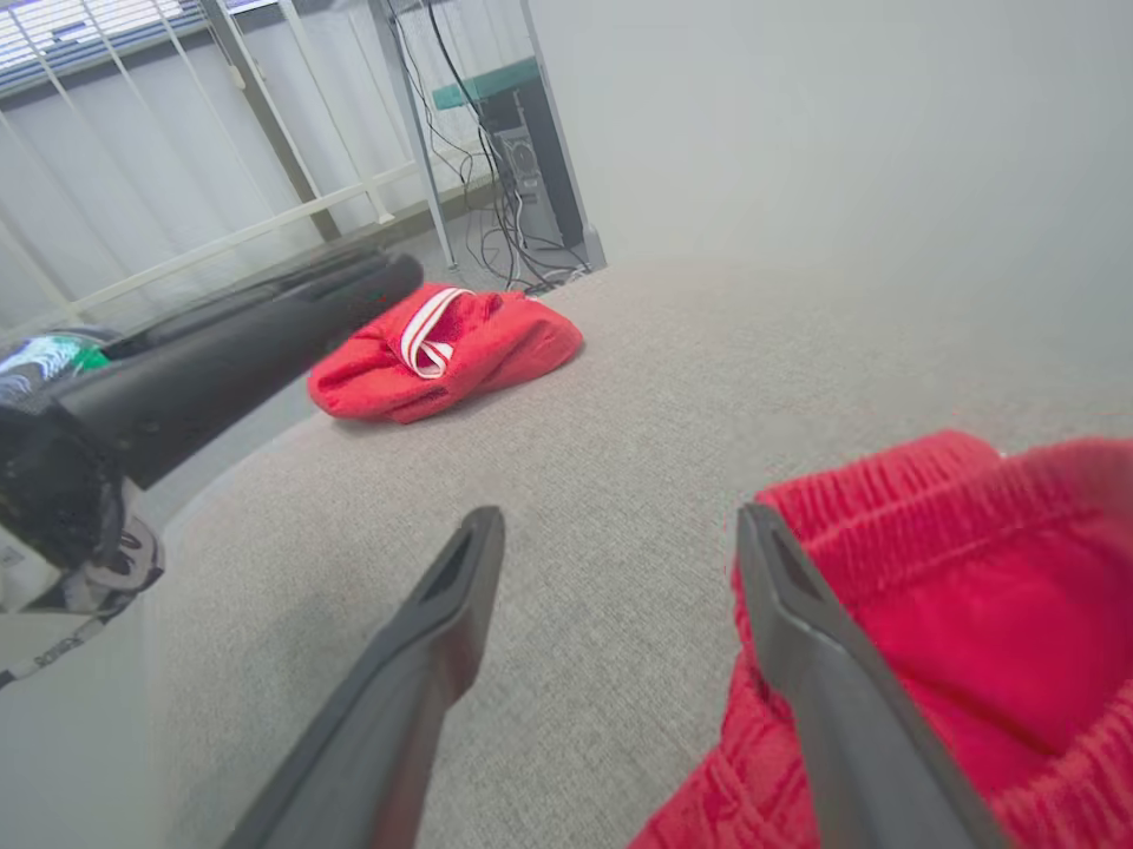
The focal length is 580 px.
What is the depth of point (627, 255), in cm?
106.2
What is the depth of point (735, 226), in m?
0.82
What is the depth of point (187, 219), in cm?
221.7
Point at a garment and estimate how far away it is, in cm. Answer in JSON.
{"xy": [457, 343], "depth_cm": 35.0}
